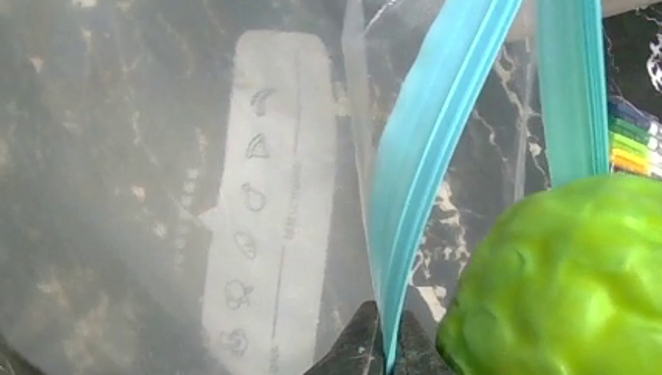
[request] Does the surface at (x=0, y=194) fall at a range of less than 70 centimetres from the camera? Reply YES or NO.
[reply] YES.
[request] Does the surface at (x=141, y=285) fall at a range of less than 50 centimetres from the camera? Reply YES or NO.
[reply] YES.
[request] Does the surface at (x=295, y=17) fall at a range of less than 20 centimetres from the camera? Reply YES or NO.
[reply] NO.
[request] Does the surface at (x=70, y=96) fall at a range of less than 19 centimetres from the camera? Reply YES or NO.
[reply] NO.
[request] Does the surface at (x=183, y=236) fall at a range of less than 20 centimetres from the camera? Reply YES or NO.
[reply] NO.
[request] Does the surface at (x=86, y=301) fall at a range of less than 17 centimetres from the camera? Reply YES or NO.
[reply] NO.
